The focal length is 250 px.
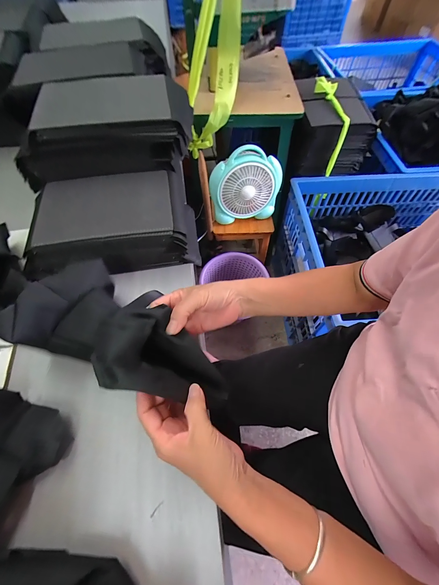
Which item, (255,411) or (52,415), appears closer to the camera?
(52,415)

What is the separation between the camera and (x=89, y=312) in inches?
11.94

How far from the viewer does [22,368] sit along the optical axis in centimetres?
38.0

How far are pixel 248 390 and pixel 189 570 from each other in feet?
0.83

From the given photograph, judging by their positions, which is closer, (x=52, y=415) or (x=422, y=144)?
(x=52, y=415)

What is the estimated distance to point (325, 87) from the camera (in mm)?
934

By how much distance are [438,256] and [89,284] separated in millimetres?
402

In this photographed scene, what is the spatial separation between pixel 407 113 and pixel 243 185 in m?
0.90

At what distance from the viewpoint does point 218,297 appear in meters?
0.34

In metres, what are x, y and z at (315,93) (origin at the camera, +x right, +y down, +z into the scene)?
(0.357, -0.739, 0.939)

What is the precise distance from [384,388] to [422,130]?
3.976 ft

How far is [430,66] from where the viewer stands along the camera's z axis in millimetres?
1635

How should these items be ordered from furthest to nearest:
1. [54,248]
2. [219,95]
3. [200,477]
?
[219,95] > [54,248] > [200,477]

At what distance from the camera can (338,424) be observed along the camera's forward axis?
383 mm

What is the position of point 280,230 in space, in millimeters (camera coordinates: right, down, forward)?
(286, -288, 1175)

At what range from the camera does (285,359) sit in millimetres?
486

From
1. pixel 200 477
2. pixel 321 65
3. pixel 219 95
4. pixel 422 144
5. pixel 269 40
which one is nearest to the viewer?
pixel 200 477

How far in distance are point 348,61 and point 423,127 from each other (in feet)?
3.68

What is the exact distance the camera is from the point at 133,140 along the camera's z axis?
0.42 metres

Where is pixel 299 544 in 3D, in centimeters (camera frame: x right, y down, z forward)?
(7.7, 24.2, 24.3)

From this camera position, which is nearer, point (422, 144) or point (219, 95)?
point (219, 95)

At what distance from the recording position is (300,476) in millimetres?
420

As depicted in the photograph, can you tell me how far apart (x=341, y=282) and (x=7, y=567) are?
503 mm
